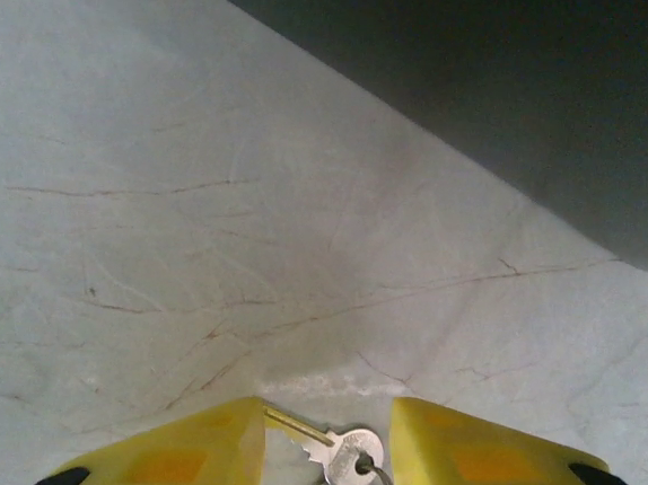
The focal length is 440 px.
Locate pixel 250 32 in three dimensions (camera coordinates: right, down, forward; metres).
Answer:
(-0.014, -0.039, 0.083)

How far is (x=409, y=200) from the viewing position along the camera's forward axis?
0.10 metres

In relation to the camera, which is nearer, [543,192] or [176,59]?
[176,59]

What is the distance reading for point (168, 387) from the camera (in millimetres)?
95

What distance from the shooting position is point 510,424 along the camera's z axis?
0.409 feet

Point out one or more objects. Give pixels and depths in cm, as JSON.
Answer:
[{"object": "key", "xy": [348, 451], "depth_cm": 11.2}, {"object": "box", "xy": [511, 91], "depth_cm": 9.3}, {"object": "table", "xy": [139, 205], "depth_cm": 8.5}]

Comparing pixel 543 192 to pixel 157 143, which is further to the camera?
pixel 543 192

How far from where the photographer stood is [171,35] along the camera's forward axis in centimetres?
8.0

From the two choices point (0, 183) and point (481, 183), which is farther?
point (481, 183)

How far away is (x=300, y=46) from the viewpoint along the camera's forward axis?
8.6cm

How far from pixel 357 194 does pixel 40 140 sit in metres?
0.06

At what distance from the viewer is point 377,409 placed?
4.36 inches

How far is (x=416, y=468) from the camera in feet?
0.22

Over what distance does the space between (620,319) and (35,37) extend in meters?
0.15

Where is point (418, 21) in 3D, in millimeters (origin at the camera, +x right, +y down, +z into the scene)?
(18, -43, 87)

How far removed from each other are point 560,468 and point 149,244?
0.259ft

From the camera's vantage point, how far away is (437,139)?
98 millimetres

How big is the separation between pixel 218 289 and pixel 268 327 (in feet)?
0.05
